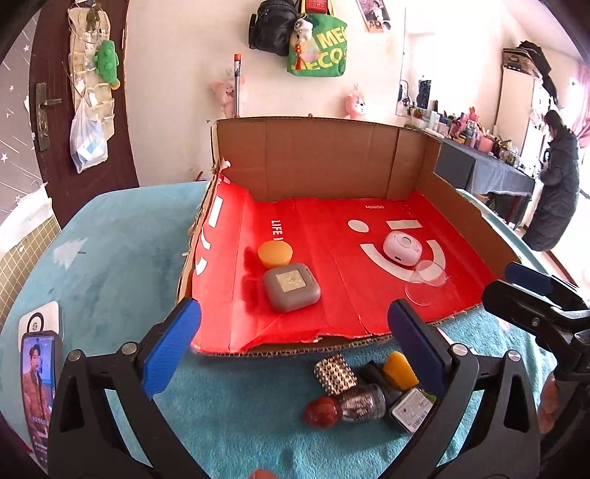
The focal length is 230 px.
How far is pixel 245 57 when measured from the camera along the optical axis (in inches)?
37.14

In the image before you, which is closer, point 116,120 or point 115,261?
point 115,261

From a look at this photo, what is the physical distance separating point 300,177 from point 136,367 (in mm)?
330

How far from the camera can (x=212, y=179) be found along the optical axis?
0.898ft

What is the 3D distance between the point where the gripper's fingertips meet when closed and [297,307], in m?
0.076

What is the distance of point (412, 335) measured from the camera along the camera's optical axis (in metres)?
0.080

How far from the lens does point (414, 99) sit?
49.01 inches

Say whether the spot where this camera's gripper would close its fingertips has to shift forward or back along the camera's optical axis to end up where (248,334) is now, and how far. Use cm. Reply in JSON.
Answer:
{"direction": "forward", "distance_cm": 4.7}

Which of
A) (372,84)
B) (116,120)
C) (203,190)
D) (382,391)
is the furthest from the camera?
(372,84)

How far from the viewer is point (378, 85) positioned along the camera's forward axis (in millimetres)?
1167

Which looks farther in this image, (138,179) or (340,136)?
(138,179)

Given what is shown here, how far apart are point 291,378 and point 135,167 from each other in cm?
155.7

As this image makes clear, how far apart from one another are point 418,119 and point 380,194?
1.366m

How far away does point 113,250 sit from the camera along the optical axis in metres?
0.255

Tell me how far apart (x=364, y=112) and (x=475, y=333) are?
1.350m

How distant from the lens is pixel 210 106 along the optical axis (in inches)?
42.69

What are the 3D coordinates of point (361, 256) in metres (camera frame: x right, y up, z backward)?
(0.084, -0.025, -0.270)

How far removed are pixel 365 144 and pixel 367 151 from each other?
0.012 m

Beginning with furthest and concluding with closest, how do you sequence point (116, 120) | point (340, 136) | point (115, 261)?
1. point (116, 120)
2. point (340, 136)
3. point (115, 261)

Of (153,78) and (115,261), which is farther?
(153,78)

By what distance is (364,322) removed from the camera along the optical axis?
7.70 inches

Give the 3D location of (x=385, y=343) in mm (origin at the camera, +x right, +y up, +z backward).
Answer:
(86, -100, -181)

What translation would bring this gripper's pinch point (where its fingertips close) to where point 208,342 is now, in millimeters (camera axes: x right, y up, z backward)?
(-63, -46, -19)

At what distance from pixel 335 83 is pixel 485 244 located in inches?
50.80

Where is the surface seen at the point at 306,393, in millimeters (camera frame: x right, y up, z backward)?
(11, -123, -146)

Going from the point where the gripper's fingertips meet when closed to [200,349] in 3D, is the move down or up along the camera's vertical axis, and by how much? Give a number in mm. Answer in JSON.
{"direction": "down", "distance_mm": 45}

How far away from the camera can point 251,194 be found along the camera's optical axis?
1.157 feet
